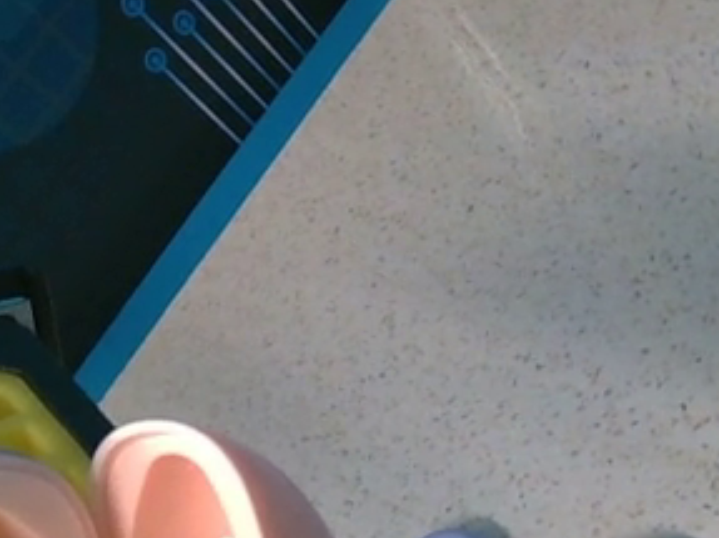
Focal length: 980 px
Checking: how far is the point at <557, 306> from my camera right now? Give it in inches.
~18.8 in.
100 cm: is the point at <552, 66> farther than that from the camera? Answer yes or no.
No.
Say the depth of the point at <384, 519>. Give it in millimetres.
~459 mm.
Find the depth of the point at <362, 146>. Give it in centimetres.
~67.3 cm.
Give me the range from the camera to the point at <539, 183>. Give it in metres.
~0.539 m.
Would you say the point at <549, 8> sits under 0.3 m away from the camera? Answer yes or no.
No.
